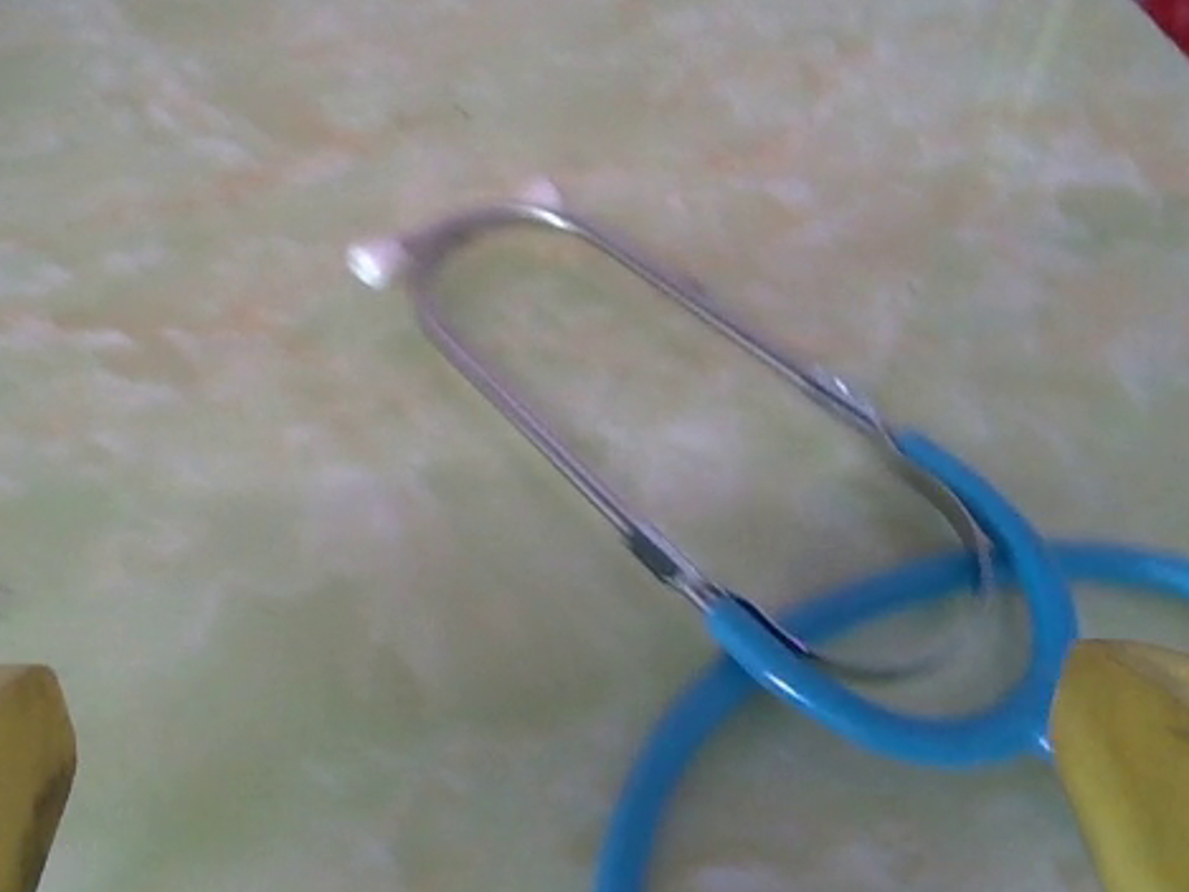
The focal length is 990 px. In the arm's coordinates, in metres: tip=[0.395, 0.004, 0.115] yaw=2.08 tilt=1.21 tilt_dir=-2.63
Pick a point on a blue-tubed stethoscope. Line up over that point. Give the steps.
Blue-tubed stethoscope: pixel (893, 591)
Where the gripper would land: below the picture
Gap right in the picture ~ 0.066 m
Gap up in the picture ~ 0.061 m
Picture right, in the arm's axes = (cos(yaw), sin(yaw)) = (cos(2.08), sin(2.08)) = (-0.487, 0.873)
Picture up, in the arm's axes = (-sin(yaw), cos(yaw)) = (-0.873, -0.487)
Move = gap right * picture right + gap up * picture up = 0.066 * (-0.487, 0.873) + 0.061 * (-0.873, -0.487) = (-0.085, 0.028) m
New position = tip + move = (0.395, 0.004) + (-0.085, 0.028) = (0.310, 0.032) m
Distance to move = sqrt((-0.085)**2 + 0.028**2) = 0.089 m
Already lined up (within 0.02 m)? 0.089 >= 0.02, so no
